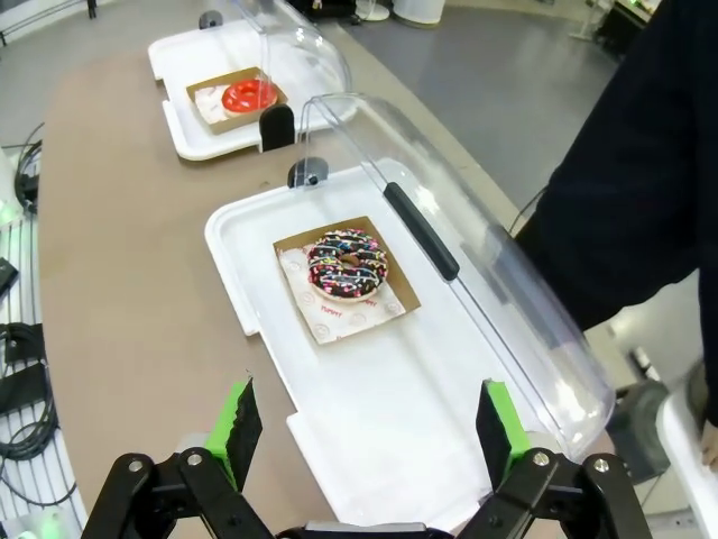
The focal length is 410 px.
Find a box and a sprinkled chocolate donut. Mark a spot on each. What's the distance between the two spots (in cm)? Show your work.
Box: at (334, 330), depth ≈ 45.3 cm
Sprinkled chocolate donut: at (350, 246), depth ≈ 47.7 cm
Offset across the image ≈ 9.8 cm
Depth offset = 47.7 − 45.3 = 2.4 cm
Distance = √(offset across the image² + depth offset²) = √(9.8² + 2.4²) = 10.1 cm
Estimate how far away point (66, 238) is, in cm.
47.3
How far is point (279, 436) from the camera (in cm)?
39.5
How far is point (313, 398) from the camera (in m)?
0.412
